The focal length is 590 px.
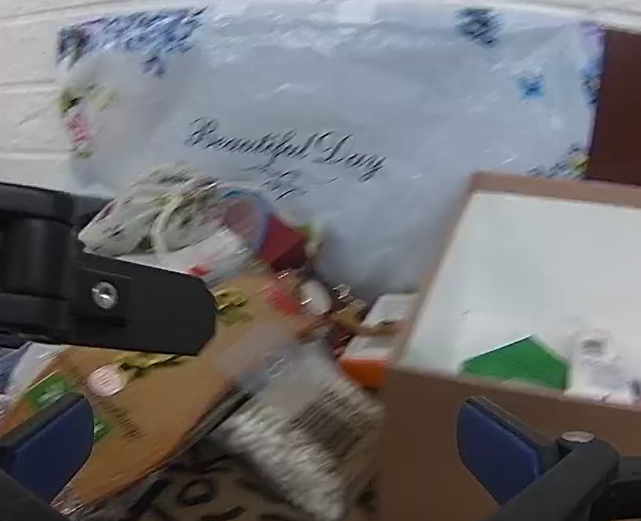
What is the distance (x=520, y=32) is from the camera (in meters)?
0.39

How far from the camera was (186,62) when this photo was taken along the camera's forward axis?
47.1 centimetres

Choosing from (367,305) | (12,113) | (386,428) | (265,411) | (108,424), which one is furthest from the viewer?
(12,113)

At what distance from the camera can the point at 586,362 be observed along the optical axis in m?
0.33

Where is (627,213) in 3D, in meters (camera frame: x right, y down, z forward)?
(0.227, -0.034, 0.392)

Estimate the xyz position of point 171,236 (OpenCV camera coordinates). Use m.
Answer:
(-0.105, -0.017, 0.405)

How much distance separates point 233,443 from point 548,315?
282mm

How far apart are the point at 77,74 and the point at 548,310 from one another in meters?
0.47

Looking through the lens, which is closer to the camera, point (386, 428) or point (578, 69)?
point (386, 428)

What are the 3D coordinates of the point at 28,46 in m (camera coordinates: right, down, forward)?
(-0.307, -0.230, 0.542)

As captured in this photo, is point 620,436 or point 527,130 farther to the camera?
point 527,130

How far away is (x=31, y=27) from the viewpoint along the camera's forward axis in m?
0.53

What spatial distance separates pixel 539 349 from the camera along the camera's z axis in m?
0.38

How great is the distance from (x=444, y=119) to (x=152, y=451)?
310 millimetres

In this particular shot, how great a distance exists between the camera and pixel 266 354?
330 millimetres

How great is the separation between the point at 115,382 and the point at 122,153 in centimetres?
31.6

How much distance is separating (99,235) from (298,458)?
23.9 cm

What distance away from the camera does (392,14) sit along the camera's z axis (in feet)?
1.35

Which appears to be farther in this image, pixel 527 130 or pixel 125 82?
pixel 125 82

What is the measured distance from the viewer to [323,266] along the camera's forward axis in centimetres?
50.3

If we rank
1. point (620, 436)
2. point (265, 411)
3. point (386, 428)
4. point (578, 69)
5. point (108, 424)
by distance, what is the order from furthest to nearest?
point (578, 69) → point (265, 411) → point (108, 424) → point (386, 428) → point (620, 436)

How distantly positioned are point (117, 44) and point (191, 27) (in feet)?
0.26

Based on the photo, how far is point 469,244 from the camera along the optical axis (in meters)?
0.43
